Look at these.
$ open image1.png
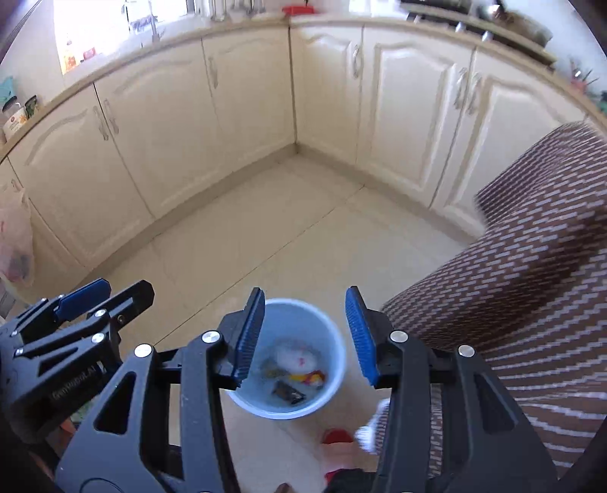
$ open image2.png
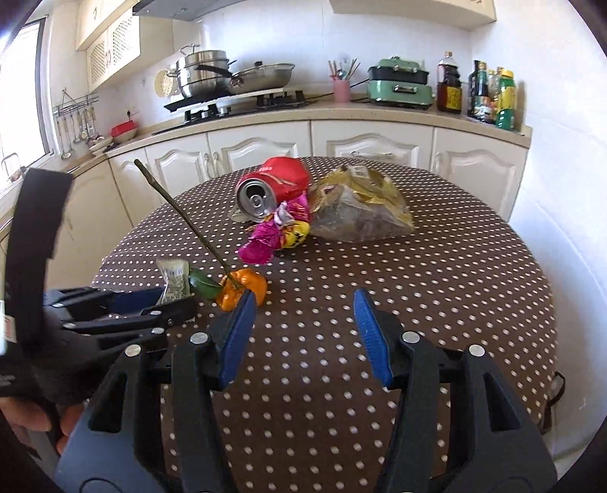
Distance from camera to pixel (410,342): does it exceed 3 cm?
yes
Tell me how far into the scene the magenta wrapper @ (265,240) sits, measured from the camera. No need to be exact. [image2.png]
19 cm
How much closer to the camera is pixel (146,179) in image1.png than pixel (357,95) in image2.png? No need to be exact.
28 cm
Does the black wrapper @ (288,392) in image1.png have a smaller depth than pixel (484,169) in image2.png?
yes
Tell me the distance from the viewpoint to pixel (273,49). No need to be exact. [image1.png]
80 cm
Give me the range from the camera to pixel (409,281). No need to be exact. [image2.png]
18 cm
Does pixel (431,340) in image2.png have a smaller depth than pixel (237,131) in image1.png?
yes
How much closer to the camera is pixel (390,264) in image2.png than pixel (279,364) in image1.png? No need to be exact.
35 cm
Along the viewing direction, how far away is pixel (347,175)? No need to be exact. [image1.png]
115 cm
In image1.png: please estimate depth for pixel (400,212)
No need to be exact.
97 cm
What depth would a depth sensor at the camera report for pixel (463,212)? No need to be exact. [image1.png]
75 cm
